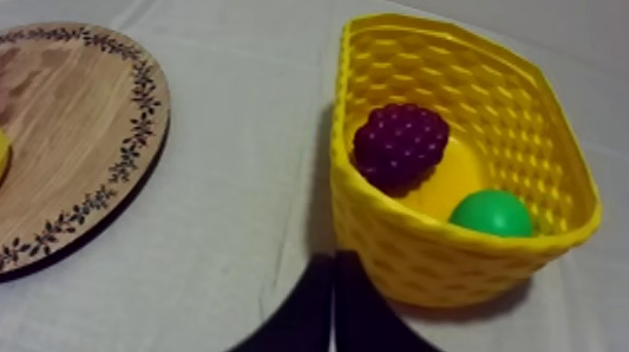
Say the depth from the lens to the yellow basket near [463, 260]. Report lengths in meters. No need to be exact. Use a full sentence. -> From where the picture was taken, the yellow basket near [463, 260] is about 0.23 meters away.
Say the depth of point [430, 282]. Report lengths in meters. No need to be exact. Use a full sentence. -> From where the picture was taken, point [430, 282] is about 0.26 meters away.
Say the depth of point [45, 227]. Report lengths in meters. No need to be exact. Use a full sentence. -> From where the picture was taken, point [45, 227] is about 0.27 meters away.
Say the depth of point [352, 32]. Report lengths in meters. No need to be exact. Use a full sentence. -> From where the picture was taken, point [352, 32] is about 0.34 meters away.
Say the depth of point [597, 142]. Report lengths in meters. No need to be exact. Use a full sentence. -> From where the picture was taken, point [597, 142] is about 0.48 meters away.
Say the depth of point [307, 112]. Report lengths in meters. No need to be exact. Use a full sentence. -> From where the picture was taken, point [307, 112] is about 0.41 meters away.
